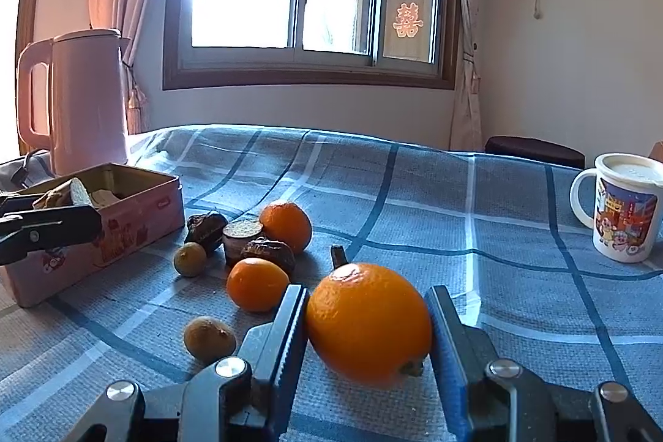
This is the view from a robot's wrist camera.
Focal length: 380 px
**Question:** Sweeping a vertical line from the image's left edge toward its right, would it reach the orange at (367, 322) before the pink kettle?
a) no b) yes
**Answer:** a

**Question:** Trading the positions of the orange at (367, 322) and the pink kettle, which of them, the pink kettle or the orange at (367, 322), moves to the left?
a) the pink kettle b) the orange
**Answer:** b

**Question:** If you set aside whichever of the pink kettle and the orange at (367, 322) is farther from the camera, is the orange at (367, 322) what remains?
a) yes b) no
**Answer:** a

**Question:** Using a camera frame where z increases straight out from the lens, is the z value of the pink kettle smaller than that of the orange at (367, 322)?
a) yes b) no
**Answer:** b

